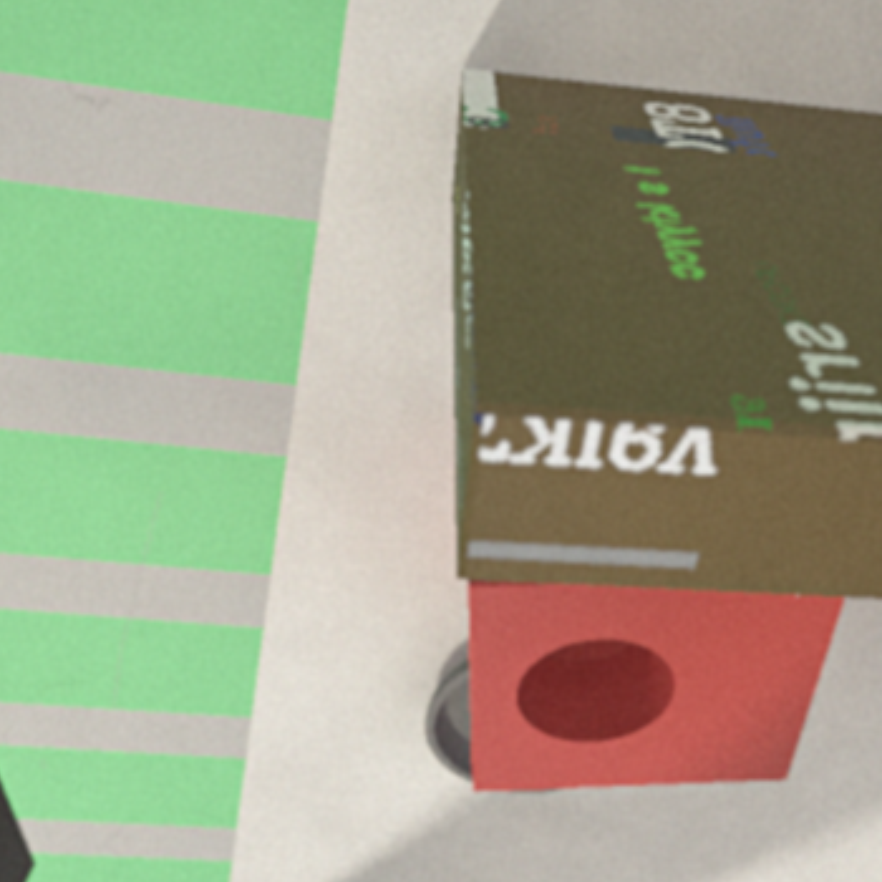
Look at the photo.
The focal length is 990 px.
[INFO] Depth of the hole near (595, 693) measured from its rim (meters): 0.020 meters
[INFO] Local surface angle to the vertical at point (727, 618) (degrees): 90 deg
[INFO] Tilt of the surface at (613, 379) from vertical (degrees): 0 deg
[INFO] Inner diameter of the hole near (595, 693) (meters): 0.028 meters
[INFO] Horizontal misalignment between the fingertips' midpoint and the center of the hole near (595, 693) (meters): 0.055 meters
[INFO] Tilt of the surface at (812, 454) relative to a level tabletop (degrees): 0 deg
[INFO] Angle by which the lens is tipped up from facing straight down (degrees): 36 deg
